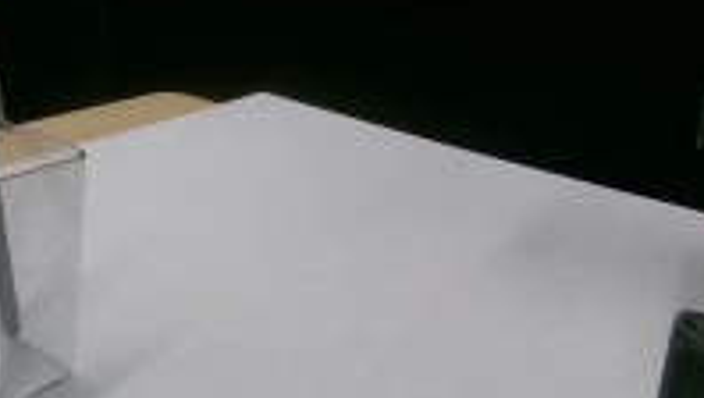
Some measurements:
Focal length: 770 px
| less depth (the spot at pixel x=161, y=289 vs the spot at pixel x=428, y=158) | the spot at pixel x=161, y=289 |
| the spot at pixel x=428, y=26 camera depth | 132cm |
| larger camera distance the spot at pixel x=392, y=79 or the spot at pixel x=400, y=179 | the spot at pixel x=392, y=79 |
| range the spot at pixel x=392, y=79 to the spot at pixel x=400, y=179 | 85cm |
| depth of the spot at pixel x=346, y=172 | 54cm |
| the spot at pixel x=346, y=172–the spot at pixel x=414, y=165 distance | 6cm |
